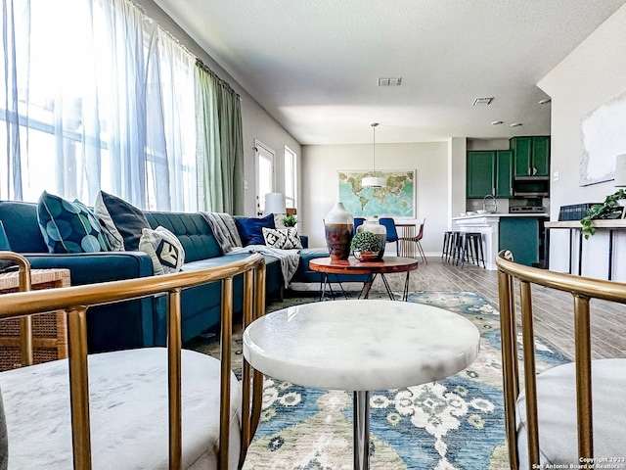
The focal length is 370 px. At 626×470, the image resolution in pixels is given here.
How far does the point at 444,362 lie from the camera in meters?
0.53

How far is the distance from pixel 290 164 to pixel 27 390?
7.33 meters

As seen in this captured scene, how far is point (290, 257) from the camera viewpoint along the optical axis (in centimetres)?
342

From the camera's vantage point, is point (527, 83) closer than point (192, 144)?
No

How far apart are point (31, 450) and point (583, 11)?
4342 millimetres

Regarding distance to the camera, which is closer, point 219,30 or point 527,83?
point 219,30

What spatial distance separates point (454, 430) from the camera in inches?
51.4

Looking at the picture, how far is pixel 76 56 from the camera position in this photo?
221 cm

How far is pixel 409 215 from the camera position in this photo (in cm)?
836

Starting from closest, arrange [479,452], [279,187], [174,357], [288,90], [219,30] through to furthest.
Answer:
1. [174,357]
2. [479,452]
3. [219,30]
4. [288,90]
5. [279,187]

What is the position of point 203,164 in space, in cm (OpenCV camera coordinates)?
(-112, -72, 380)

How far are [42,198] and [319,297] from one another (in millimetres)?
2526

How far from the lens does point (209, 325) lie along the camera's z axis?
2268 mm

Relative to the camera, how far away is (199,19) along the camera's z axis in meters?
3.29

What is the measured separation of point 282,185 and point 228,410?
651 cm

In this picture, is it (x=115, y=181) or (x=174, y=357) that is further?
(x=115, y=181)

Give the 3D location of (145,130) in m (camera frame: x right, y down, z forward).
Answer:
(-1.27, -0.79, 2.79)

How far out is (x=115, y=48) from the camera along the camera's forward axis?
2.51m

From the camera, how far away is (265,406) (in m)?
1.49

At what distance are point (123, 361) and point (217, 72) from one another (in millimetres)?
4075

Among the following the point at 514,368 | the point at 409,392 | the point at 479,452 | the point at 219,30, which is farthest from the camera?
the point at 219,30

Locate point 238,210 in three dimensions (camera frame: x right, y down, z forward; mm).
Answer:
(-942, -314, 4645)

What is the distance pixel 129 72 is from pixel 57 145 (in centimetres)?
89
